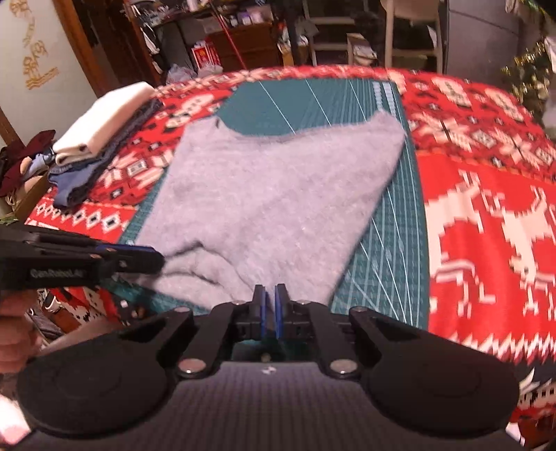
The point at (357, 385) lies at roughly 48 mm from the camera.
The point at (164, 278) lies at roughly 204 mm from the camera.
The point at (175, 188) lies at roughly 246 mm from the camera.
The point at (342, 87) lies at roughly 378 mm from the camera.
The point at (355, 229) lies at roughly 184 mm from the camera.
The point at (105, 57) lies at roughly 1972 mm from the camera.
